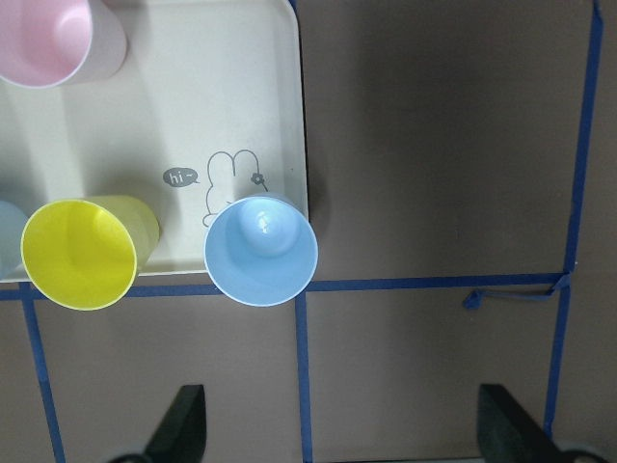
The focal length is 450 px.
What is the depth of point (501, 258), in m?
0.40
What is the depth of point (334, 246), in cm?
39.0
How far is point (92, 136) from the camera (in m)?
0.36
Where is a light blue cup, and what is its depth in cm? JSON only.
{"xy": [13, 219], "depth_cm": 35.3}
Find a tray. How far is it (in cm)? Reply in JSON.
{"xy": [194, 129], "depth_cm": 36.0}
